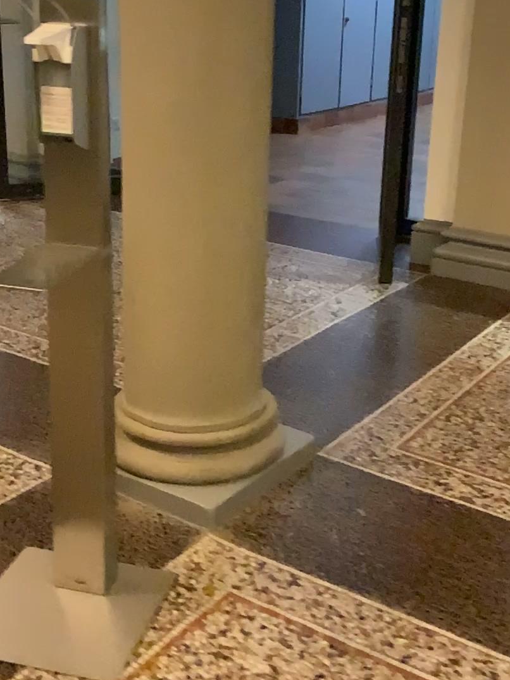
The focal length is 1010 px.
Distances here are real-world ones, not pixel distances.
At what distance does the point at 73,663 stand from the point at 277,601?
1.60 ft

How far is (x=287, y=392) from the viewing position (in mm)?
3505

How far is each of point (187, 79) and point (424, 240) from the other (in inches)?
104

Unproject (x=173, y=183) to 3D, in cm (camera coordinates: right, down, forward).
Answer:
(-21, -40, 255)

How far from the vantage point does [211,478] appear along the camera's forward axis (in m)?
2.77

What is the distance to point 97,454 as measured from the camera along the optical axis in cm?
230

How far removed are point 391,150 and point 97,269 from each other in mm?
2959

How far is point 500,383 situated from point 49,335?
6.34 ft

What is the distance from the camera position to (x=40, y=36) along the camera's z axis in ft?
6.32

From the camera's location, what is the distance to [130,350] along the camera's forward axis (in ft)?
8.99

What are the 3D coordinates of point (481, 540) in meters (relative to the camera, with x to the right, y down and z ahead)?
(0.58, 0.51, 2.66)

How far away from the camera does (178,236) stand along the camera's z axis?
8.53ft

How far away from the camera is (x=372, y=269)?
4.76 m

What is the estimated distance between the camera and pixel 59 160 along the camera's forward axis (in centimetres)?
203

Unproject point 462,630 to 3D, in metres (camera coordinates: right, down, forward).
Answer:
(0.46, 0.64, 2.32)

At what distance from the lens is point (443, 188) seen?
476 centimetres
